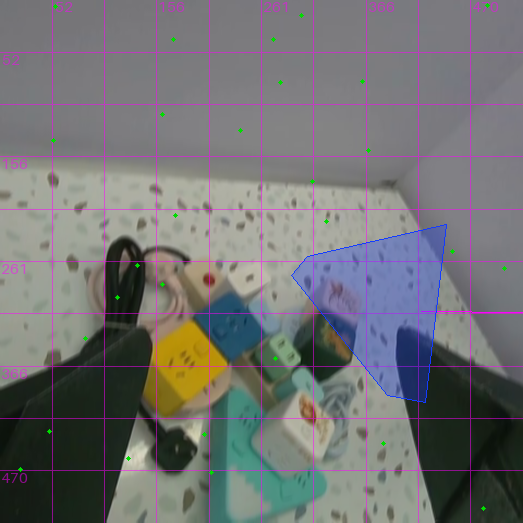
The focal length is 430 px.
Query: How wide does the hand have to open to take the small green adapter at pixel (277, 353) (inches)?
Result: 1.9
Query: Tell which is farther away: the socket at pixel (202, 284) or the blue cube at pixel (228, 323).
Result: socket
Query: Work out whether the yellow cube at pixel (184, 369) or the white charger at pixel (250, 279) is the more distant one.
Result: white charger
